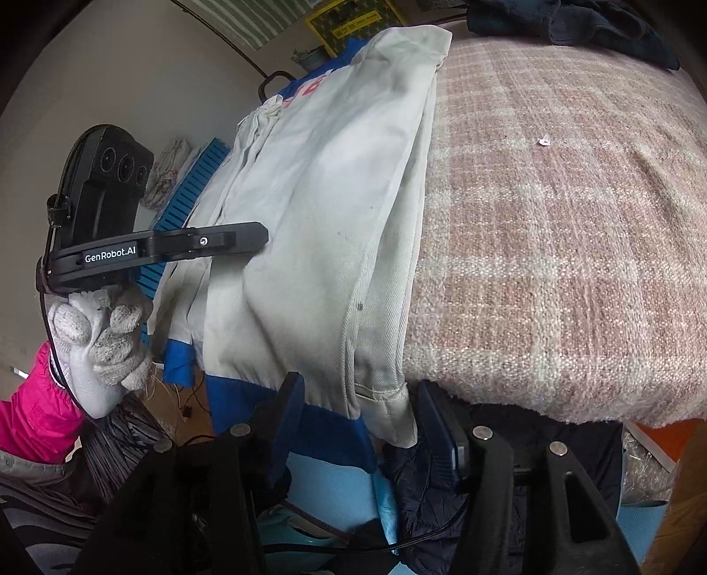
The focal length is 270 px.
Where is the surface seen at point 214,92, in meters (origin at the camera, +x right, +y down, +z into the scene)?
(-1.021, -1.542, 1.305)

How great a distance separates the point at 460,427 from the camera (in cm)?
7.9

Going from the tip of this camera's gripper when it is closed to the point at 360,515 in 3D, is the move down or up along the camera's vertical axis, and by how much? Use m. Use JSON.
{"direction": "down", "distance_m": 0.358}

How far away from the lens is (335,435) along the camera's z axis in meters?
0.13

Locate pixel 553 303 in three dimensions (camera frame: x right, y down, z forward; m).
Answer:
(0.075, -0.002, 0.085)

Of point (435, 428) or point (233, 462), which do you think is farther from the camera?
point (435, 428)

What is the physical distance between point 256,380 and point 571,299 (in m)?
0.18

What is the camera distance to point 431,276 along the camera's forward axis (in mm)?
119

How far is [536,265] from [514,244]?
0.01 metres

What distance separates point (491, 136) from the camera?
0.422ft

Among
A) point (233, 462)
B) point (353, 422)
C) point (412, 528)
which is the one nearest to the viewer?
point (233, 462)

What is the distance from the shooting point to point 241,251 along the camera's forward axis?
16.6cm

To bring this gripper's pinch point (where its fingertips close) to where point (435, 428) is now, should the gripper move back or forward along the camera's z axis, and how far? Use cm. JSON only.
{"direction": "back", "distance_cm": 4.3}

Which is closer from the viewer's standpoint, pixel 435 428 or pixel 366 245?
pixel 435 428

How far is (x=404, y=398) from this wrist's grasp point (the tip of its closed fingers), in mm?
24

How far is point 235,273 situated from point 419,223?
0.14 m

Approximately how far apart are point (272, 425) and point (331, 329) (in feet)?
0.18

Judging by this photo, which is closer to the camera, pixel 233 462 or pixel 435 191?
pixel 233 462

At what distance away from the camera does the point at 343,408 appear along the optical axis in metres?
0.12

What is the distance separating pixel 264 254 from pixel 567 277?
17.2 centimetres

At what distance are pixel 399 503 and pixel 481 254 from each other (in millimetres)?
366

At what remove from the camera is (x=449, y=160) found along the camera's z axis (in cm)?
13.9

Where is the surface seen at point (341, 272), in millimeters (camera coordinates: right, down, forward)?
(-8, -17, 130)

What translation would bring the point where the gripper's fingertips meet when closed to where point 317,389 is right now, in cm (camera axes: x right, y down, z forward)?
(-2.1, 0.4, 0.4)

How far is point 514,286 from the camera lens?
97 millimetres

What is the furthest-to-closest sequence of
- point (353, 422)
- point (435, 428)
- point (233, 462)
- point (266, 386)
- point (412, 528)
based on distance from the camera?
point (412, 528)
point (266, 386)
point (353, 422)
point (435, 428)
point (233, 462)

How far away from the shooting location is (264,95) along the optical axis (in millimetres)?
954
